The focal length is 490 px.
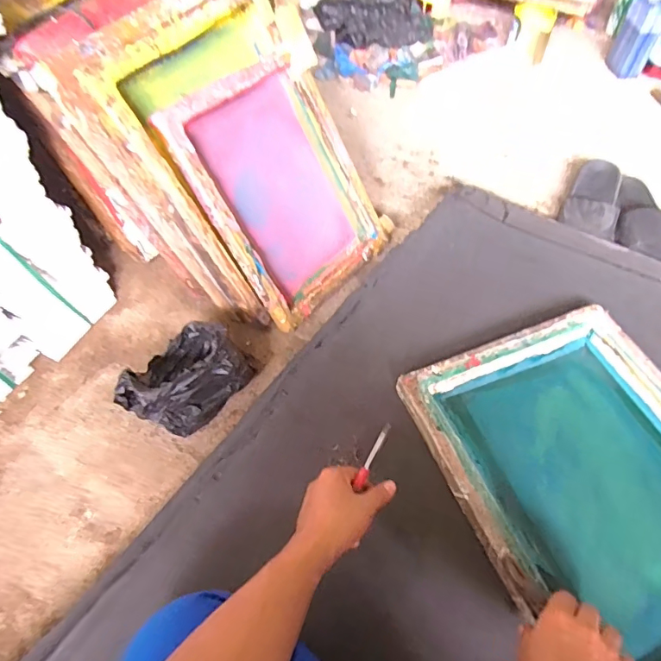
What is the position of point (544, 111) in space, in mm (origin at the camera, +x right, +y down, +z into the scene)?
(545, -559, 1246)

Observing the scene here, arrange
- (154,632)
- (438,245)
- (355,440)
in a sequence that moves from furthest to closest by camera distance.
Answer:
(438,245)
(355,440)
(154,632)

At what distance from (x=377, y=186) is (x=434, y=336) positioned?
1.459ft

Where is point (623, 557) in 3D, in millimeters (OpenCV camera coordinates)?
(351, 272, 584)

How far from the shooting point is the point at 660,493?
2.052 ft

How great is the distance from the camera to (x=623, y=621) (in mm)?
547

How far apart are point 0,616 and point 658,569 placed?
0.809 meters

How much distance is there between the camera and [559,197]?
1.052 meters

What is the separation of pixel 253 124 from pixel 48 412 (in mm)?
564

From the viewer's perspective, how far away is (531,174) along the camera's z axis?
42.83 inches

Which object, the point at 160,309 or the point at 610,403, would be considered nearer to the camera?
the point at 610,403

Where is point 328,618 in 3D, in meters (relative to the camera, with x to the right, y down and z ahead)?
(-0.003, 0.341, 0.578)

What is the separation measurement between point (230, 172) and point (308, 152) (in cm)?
15.9

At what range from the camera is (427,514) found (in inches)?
25.23

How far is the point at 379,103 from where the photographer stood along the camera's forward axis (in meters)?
1.233

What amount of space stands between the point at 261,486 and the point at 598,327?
1.832ft

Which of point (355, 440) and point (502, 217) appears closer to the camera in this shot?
point (355, 440)

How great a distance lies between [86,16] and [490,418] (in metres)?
0.778

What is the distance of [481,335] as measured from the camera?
80.1 centimetres

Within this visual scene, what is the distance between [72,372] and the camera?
2.727 feet

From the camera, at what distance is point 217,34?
2.469ft

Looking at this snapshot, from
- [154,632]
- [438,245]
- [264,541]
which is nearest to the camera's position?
[154,632]
